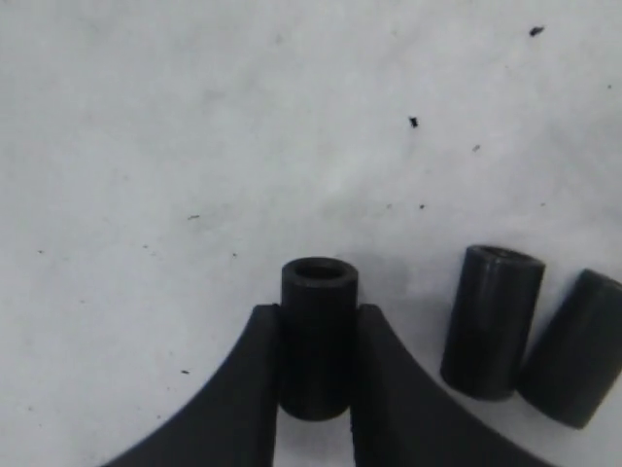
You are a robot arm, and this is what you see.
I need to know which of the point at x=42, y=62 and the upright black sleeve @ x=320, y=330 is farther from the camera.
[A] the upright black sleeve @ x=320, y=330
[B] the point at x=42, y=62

B

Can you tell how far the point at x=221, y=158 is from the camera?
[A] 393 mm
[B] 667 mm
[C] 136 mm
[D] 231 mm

C

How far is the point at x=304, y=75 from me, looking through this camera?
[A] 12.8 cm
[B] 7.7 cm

A

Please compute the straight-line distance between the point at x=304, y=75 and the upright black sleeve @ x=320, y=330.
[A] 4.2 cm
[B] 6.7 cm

B

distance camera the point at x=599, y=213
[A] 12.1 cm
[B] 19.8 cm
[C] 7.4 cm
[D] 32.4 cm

A

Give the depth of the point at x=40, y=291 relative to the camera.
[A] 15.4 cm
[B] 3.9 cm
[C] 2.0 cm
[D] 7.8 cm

A

